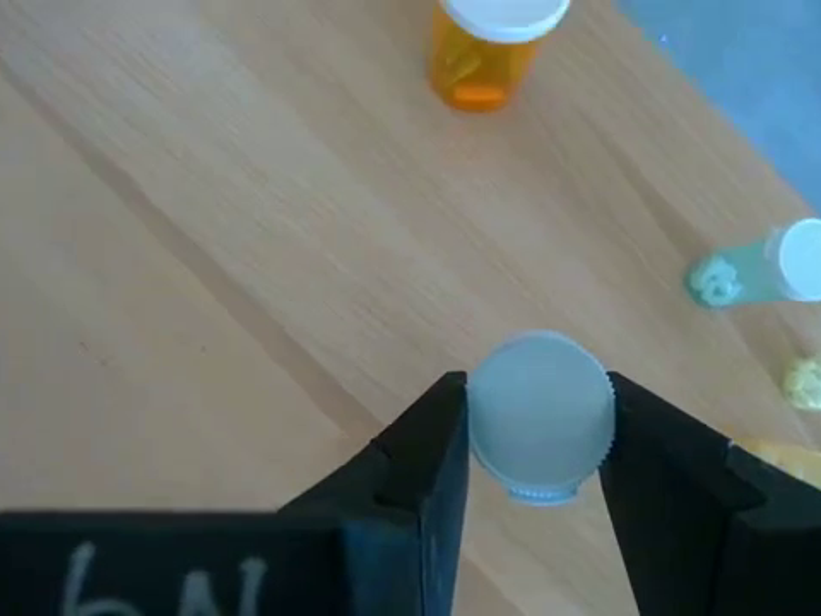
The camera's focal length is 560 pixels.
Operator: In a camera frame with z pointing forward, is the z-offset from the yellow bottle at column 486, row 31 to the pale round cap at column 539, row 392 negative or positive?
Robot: negative
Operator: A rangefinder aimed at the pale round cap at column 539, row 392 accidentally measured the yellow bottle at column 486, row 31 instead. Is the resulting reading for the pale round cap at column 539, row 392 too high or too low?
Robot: too high
